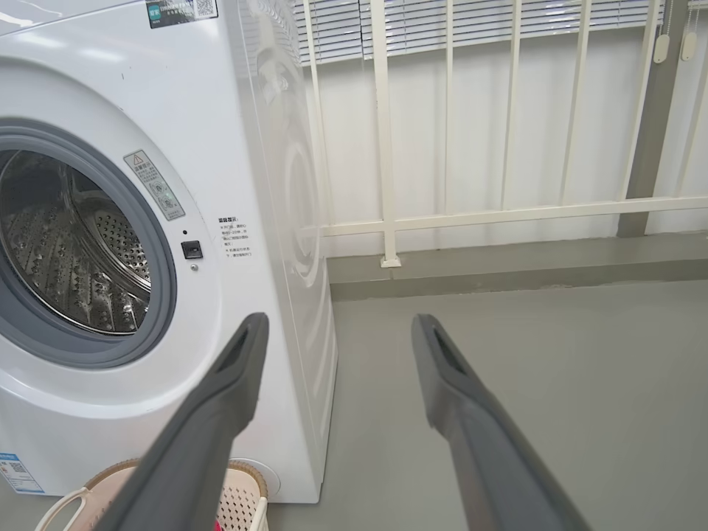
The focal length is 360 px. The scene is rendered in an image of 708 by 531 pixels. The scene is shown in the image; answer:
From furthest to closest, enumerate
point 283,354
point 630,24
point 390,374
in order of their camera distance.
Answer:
1. point 630,24
2. point 390,374
3. point 283,354

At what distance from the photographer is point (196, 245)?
412 millimetres

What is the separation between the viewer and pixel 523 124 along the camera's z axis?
127.4cm

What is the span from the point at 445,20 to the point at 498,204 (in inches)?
24.12

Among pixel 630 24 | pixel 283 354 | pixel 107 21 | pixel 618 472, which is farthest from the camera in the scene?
pixel 630 24

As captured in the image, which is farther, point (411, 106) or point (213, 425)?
point (411, 106)

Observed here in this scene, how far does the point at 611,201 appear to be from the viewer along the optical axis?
130.0cm

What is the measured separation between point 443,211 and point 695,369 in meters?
0.848

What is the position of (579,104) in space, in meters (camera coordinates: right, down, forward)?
(0.696, -0.499, 1.210)

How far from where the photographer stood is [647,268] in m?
1.198

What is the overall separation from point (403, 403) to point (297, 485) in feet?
1.059

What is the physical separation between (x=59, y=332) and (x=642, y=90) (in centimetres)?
163.6

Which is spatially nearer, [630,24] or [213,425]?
[213,425]

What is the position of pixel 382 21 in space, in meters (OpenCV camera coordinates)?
(0.079, -0.719, 1.135)

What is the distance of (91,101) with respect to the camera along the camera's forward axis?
14.00 inches

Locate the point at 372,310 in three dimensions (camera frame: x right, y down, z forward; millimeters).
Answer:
(57, 149, 1203)

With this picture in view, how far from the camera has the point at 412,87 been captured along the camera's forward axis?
4.220 feet

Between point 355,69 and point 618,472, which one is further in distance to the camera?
point 355,69

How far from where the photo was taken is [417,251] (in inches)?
58.97

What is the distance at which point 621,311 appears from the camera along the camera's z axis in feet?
3.476

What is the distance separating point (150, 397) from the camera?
0.494m

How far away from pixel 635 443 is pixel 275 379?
64.9cm

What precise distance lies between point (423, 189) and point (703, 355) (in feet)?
2.992
